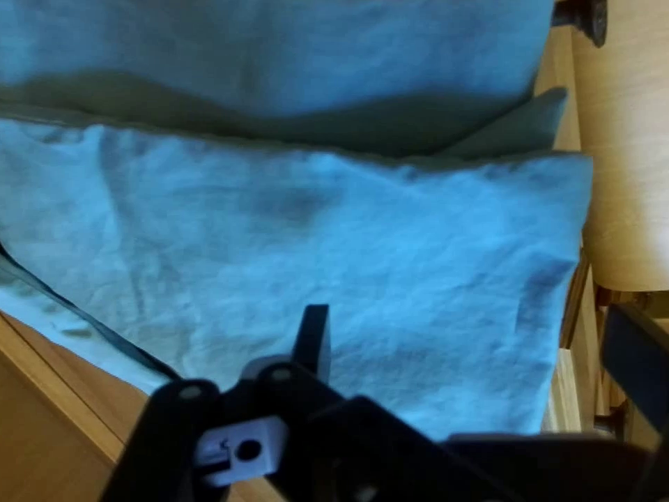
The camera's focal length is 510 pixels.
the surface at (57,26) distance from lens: 0.16 m
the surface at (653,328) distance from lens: 0.13 m
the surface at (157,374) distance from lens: 0.26 m
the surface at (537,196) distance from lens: 0.15 m
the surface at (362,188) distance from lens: 0.16 m
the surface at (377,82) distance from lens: 0.14 m
